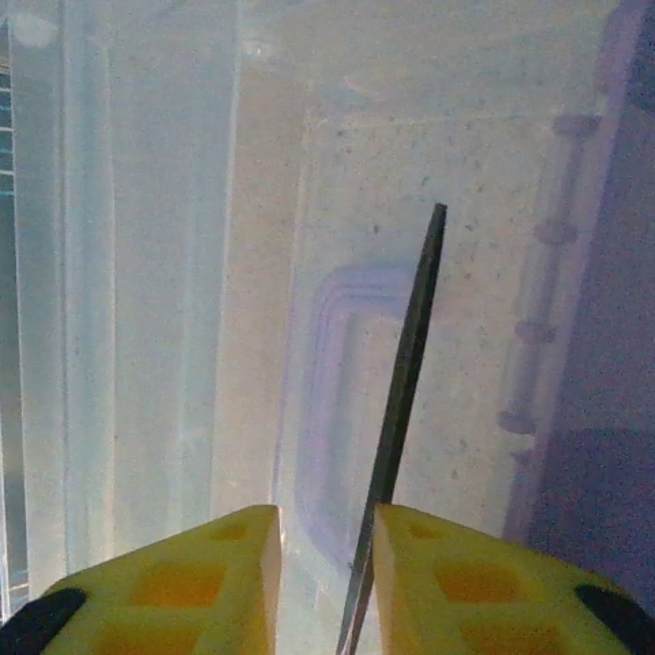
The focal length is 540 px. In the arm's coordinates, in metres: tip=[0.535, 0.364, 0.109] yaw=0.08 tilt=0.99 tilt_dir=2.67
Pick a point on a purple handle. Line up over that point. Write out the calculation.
Purple handle: pixel (330, 396)
Where the gripper would land: (584, 453)
Offset right in the picture: about -0.114 m
Offset up in the picture: about 0.005 m
Picture right, in the arm's axes = (cos(yaw), sin(yaw)) = (cos(0.08), sin(0.08)) = (0.997, 0.080)
Picture up, in the arm's axes = (-sin(yaw), cos(yaw)) = (-0.080, 0.997)
Move = offset right * picture right + offset up * picture up = -0.114 * (0.997, 0.080) + 0.005 * (-0.080, 0.997) = (-0.114, -0.004) m
Target = tip + move = (0.535, 0.364) + (-0.114, -0.004) = (0.421, 0.360) m
Distance to move = sqrt((-0.114)^2 + (-0.004)^2) = 0.114 m
Lined up before the move (within 0.02 m)? 0.114 >= 0.02, so no
